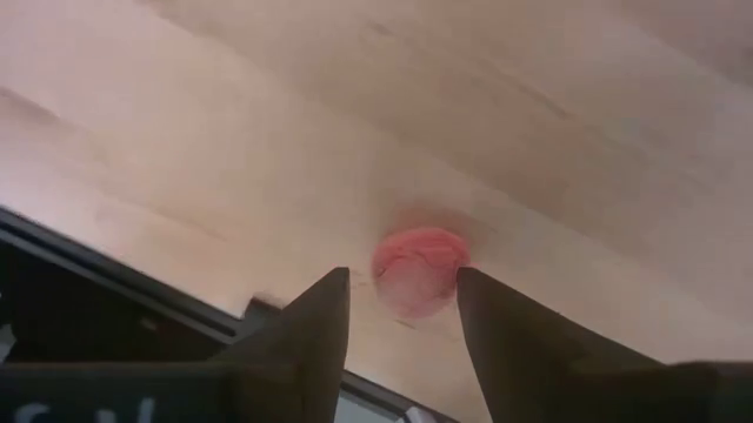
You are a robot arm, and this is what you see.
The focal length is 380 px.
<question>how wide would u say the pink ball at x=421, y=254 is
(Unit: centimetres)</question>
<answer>3.0</answer>
